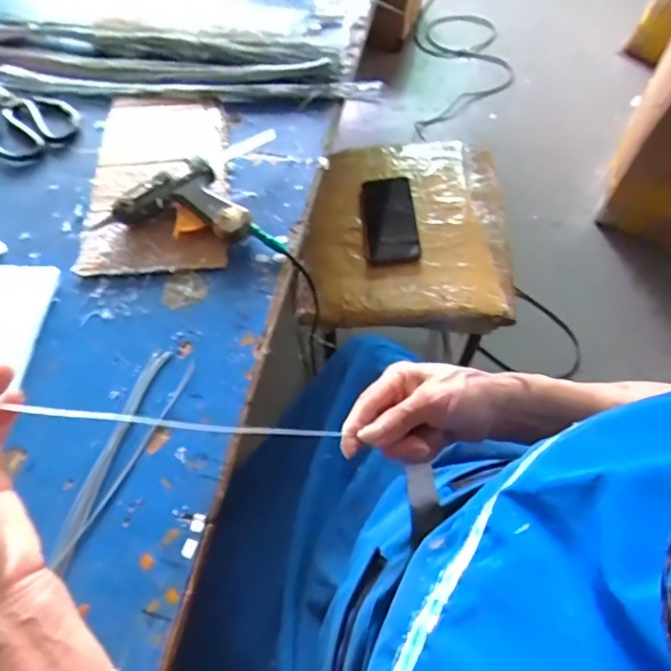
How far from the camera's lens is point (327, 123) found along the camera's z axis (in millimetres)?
594

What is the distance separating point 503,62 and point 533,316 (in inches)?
33.23

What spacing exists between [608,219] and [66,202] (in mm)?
1171

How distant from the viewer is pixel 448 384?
357 millimetres

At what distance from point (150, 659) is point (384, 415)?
0.232 meters

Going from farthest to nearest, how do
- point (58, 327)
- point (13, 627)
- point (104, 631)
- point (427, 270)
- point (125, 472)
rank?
1. point (427, 270)
2. point (58, 327)
3. point (125, 472)
4. point (104, 631)
5. point (13, 627)

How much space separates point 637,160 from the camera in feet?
3.742

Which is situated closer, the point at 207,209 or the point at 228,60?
the point at 207,209

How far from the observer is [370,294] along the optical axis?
0.739 m

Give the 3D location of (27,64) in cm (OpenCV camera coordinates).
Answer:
(-39.7, -34.9, 64.2)

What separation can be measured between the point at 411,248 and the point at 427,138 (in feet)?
3.102

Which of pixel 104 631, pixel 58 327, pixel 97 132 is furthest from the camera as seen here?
pixel 97 132

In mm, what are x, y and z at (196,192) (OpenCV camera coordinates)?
(-140, -143, 506)

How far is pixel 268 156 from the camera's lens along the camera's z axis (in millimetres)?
578

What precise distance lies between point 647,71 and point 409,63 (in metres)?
0.692

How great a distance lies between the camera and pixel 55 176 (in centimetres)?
56.0

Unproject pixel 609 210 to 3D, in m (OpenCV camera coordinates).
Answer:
(0.641, -0.293, 1.214)

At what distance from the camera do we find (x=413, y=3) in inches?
70.05

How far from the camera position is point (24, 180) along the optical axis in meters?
0.554

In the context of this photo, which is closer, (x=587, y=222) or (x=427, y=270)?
(x=427, y=270)

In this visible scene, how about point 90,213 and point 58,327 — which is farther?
point 90,213

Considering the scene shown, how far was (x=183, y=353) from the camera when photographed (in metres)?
0.457

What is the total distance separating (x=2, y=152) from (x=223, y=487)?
1.548 feet
